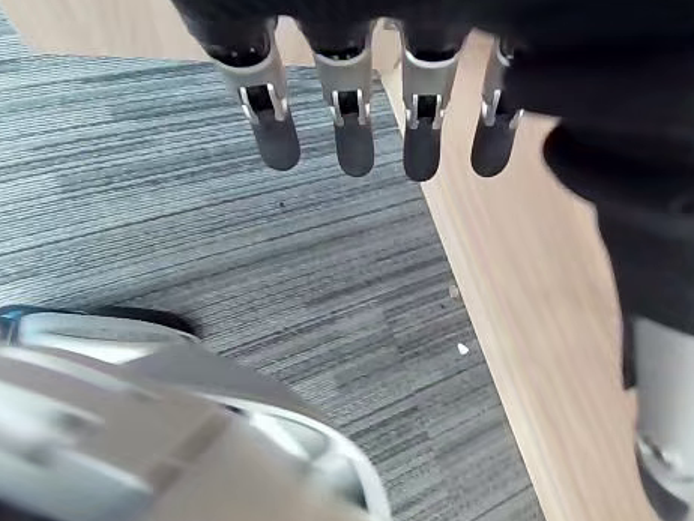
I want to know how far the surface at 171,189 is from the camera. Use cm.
59.7 cm

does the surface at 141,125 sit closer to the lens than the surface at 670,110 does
No

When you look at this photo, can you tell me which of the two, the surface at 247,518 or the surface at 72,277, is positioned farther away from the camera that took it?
The surface at 72,277

